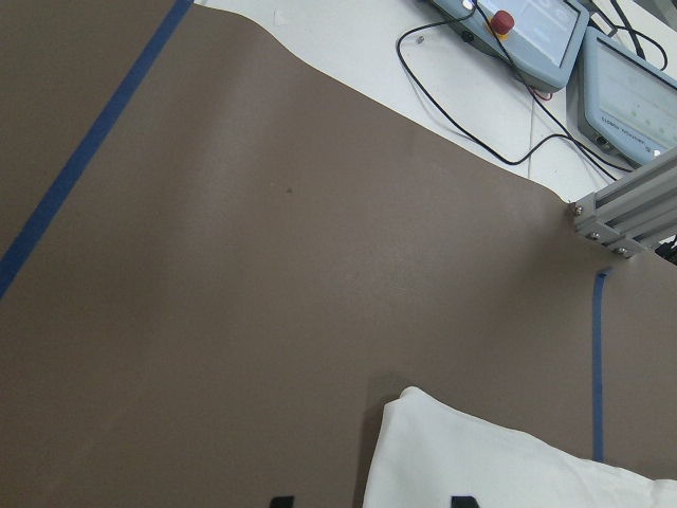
(1) Which is more close to camera, the spot at 590,162 or the spot at 257,266? Answer in JSON.
Solution: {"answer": "spot at 257,266"}
(2) In terms of distance from the camera, does the spot at 372,234 exceed the spot at 94,457? Answer in JSON.
Solution: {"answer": true}
(3) Need the closer of the spot at 635,64 and the spot at 527,376 to the camera. Answer in JSON.
Solution: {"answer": "spot at 527,376"}
(4) Find the distance between the spot at 43,100 and the camera. (Unit: cm) Answer in JSON.
Solution: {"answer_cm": 28.9}
(5) Give an estimate of the distance between the spot at 43,100 and the spot at 590,162. (Unit: cm) Answer in JSON.
Solution: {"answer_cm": 64.7}
